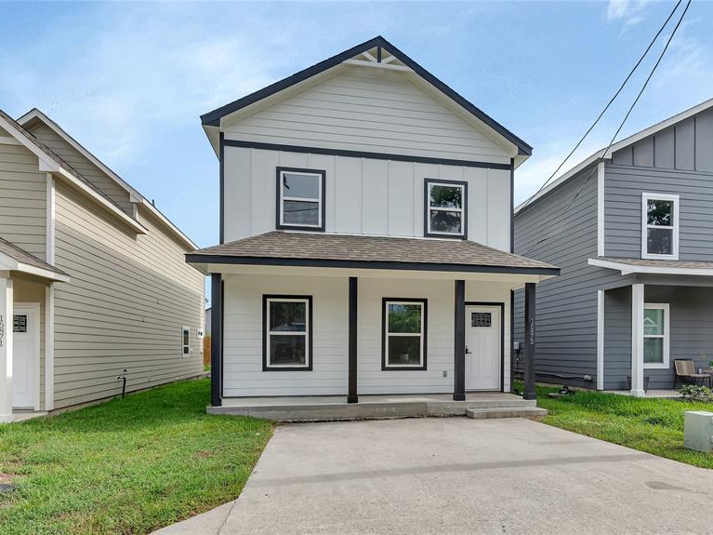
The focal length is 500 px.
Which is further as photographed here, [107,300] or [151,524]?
[107,300]

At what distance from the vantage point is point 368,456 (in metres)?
6.50

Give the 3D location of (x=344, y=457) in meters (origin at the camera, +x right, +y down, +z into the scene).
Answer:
(-0.15, 2.46, 6.47)

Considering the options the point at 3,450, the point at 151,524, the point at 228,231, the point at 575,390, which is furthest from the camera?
the point at 575,390

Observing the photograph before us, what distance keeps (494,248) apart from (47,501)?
935 centimetres

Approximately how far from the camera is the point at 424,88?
1154 cm

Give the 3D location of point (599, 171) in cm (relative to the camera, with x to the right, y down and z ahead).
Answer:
(608, -240, 1219)

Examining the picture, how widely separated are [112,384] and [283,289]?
4.91m

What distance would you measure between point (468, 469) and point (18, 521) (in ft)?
14.5

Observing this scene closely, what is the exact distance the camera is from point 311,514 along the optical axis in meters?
4.44

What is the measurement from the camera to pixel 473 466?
19.5 feet

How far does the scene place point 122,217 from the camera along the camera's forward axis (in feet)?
40.0

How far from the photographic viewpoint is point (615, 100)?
1113 centimetres

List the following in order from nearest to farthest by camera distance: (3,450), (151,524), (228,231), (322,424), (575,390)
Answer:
(151,524), (3,450), (322,424), (228,231), (575,390)

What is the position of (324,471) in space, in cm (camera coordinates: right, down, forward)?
(-36, 236, 580)

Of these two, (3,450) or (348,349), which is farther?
(348,349)

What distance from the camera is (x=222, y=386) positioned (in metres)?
10.4

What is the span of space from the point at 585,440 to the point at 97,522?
21.2 feet

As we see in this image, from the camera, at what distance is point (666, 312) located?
1243 cm

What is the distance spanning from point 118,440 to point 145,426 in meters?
1.05

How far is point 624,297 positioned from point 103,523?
12.1 meters

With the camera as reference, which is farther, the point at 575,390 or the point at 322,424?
the point at 575,390

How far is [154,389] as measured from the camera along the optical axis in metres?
14.3
